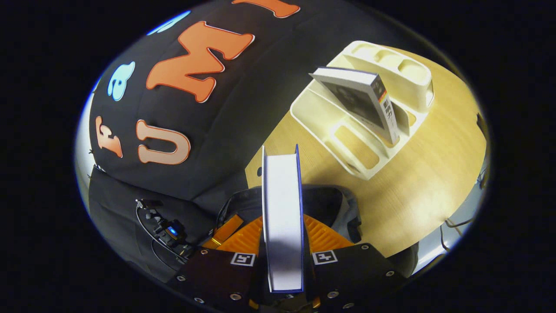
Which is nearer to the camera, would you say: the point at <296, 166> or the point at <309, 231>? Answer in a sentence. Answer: It looks like the point at <309, 231> is nearer.
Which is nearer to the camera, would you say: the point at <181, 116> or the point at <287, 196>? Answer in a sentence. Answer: It looks like the point at <287, 196> is nearer.
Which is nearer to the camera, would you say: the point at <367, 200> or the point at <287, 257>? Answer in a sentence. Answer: It looks like the point at <287, 257> is nearer.
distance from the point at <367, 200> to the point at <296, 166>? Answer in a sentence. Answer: They're about 28.9 cm apart.
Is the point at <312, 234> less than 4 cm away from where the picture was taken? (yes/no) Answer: no
